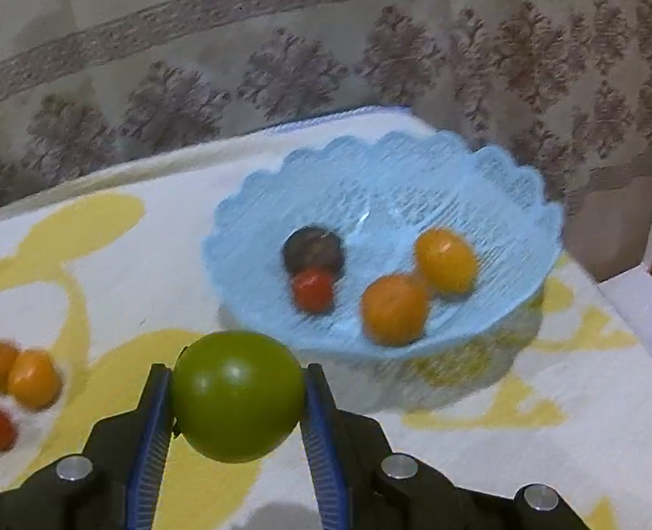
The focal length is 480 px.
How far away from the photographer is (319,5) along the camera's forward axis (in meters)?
0.526

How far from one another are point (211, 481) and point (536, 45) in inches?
23.56

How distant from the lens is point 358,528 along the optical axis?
6.9cm

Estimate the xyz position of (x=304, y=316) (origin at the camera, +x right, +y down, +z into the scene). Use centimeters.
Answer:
(-1.3, 3.1, 28.7)

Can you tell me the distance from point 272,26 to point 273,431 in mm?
543

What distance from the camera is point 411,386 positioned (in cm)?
24.2

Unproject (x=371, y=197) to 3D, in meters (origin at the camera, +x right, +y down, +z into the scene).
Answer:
(0.036, -0.051, 0.363)

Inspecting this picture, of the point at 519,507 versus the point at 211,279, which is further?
the point at 211,279

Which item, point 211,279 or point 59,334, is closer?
point 211,279

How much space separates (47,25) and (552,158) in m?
0.688

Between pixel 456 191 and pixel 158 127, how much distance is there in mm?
407

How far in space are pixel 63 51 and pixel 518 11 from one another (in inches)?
22.77

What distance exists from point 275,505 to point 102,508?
0.155 meters

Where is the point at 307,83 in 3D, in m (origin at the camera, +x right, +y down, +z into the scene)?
(-0.018, -0.236, 0.591)

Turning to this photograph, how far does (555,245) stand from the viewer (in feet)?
0.744

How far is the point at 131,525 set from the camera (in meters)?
0.063

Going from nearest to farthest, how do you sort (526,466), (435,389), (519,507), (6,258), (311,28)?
1. (519,507)
2. (526,466)
3. (435,389)
4. (6,258)
5. (311,28)

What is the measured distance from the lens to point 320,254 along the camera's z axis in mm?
305

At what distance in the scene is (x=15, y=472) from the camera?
0.222m

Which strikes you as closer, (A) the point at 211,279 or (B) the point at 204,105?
(A) the point at 211,279

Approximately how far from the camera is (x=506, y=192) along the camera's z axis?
306 mm

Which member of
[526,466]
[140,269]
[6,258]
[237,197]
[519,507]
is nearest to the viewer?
[519,507]

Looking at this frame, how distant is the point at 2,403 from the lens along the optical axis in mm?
266
